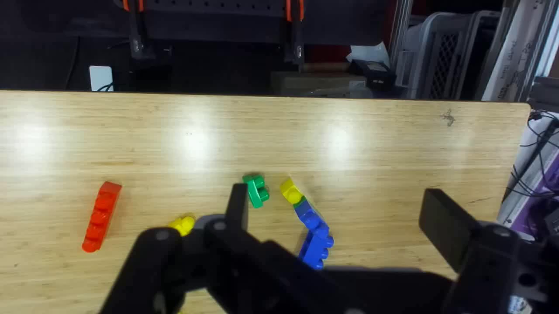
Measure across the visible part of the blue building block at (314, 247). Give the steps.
Actual span ≈ 6.0 cm
Edges: (303, 242), (328, 253)
Apparent span = √((328 − 303)² + (253 − 242)²) = 27 px
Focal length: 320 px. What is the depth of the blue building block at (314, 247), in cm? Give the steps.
Depth = focal length × actual span / apparent span = 320 × 6.0 / 27 = 71.1 cm
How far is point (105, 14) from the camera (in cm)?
128.8
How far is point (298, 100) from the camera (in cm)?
62.7
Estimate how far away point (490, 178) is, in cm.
77.3
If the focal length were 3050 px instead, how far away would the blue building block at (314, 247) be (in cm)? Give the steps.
Depth = focal length × actual span / apparent span = 3050 × 6.0 / 27 = 677.8 cm
